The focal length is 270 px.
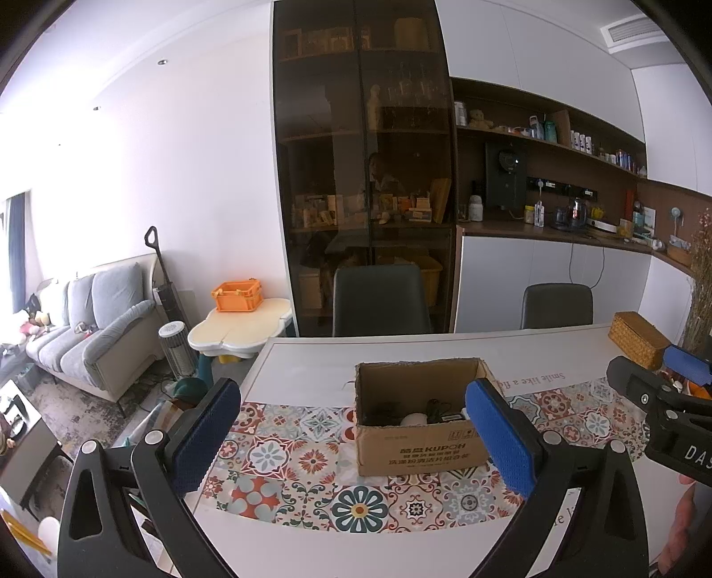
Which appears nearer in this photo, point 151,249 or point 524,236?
point 524,236

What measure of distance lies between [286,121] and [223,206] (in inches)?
31.07

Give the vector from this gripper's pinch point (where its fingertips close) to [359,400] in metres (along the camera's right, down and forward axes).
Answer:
(0.011, 0.123, 0.290)

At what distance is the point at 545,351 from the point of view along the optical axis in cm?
67.2

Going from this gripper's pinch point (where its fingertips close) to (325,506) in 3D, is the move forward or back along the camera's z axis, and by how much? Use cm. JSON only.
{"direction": "forward", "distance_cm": 22.5}

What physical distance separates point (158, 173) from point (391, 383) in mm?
2127

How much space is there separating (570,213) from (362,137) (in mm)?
1291

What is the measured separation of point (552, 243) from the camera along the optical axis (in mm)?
1068

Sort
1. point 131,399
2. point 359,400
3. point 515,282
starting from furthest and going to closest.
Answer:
point 131,399 > point 515,282 > point 359,400

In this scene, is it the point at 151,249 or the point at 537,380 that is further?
the point at 151,249

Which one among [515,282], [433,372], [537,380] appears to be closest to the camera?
[433,372]

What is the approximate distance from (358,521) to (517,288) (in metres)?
1.240

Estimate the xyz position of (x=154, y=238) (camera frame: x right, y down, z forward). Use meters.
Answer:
(-1.343, -0.432, 1.457)

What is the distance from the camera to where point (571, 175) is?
4.018 ft

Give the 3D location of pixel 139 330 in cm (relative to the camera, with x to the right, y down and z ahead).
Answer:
(-152.4, 20.1, 150.2)

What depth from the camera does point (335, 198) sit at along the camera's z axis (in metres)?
1.245

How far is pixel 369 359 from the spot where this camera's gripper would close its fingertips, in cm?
62.1

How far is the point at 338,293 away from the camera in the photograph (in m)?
1.105

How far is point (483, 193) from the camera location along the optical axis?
136.2cm

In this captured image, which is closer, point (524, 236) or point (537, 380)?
point (537, 380)

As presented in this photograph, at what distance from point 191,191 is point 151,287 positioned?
0.761 metres

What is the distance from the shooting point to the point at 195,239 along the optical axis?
1678 millimetres

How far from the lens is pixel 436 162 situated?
1.126m

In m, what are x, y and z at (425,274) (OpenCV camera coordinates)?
(0.376, -0.142, 1.385)

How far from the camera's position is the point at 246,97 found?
1278 millimetres

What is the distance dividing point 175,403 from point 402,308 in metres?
0.885

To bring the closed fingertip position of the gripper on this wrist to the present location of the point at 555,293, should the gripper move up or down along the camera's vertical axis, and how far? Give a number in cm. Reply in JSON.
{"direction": "up", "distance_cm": 6.7}
